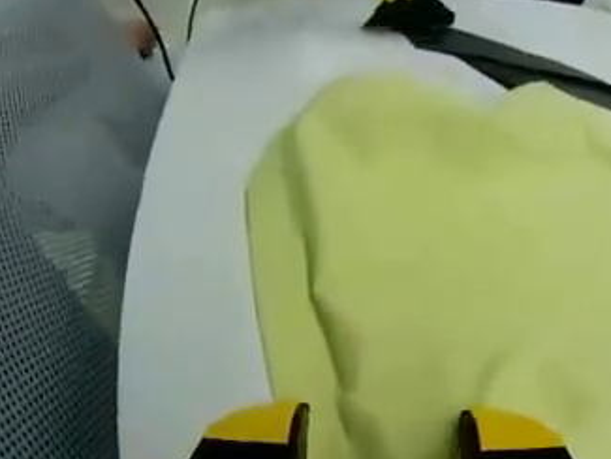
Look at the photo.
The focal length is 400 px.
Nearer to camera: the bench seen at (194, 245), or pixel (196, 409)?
pixel (196, 409)
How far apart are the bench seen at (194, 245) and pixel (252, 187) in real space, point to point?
5 cm
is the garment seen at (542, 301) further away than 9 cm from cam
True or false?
true
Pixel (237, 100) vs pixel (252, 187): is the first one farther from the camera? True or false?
true
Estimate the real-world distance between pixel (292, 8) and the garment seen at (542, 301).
49 cm
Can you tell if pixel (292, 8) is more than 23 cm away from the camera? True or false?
true
